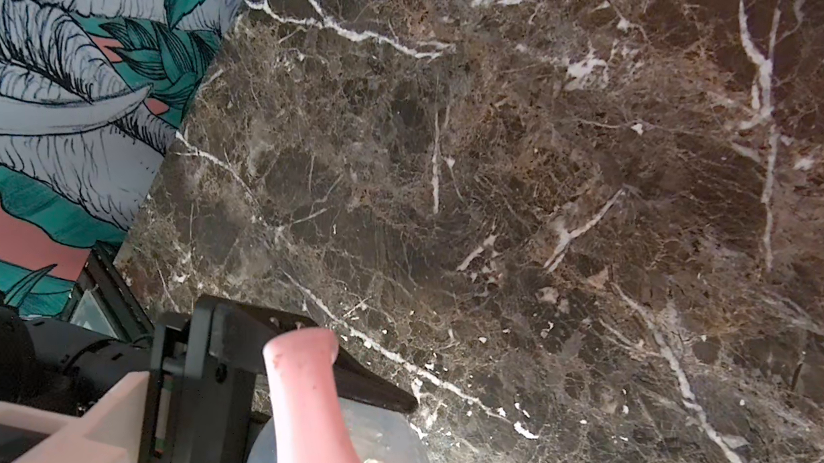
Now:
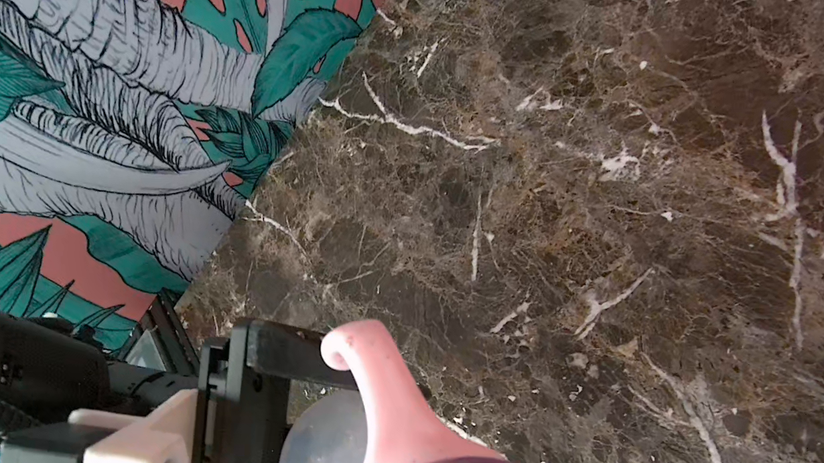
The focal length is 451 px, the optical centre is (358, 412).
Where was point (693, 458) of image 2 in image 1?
[663, 389]
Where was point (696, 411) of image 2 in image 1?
[666, 341]
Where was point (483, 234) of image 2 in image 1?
[443, 159]
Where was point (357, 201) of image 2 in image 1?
[301, 126]
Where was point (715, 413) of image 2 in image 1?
[684, 342]
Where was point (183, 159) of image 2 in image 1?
[95, 87]
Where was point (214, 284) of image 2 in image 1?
[153, 233]
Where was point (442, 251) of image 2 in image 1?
[400, 181]
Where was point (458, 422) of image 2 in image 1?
[429, 372]
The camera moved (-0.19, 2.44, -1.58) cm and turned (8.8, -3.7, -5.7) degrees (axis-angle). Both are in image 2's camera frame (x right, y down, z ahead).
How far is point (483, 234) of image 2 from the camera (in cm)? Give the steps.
Match in image 1: (443, 159)
Lens distortion: small, but non-square pixels can throw off triangulation
Depth ≈ 43.8 cm
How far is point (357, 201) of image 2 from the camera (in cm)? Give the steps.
Match in image 1: (301, 126)
Lens distortion: small, but non-square pixels can throw off triangulation
Depth ≈ 53.6 cm
